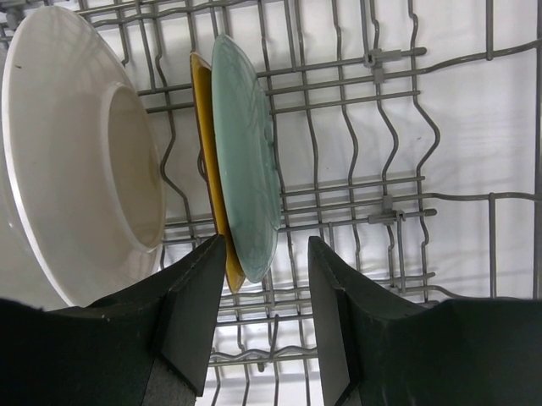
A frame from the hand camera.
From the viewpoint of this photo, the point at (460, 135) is 10.8 in away.
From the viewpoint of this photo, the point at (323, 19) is 10.2 in away.
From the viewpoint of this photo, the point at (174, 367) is 3.2 in away.
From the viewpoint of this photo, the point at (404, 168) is 11.1 in away.
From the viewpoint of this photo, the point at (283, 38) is 10.4 in away.
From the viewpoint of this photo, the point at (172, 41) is 10.6 in away.
